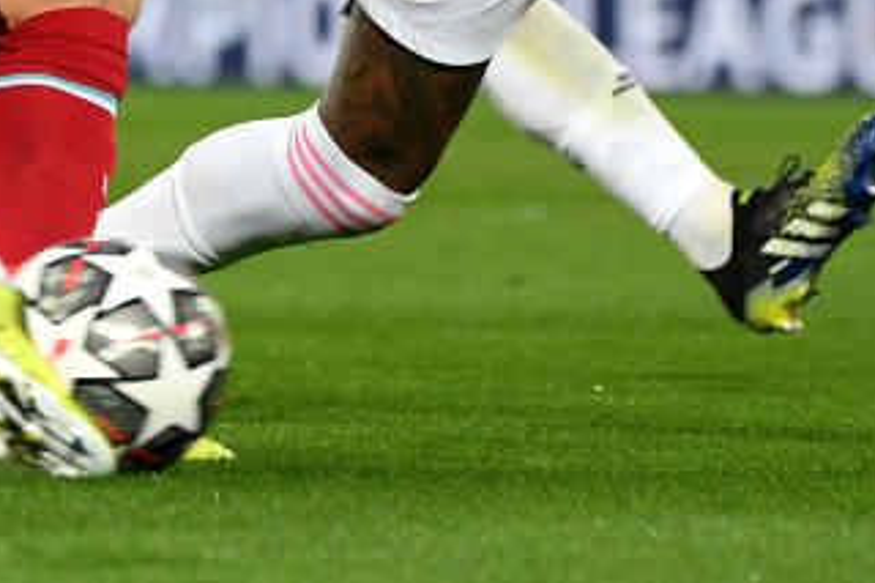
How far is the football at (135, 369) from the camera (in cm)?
806.2
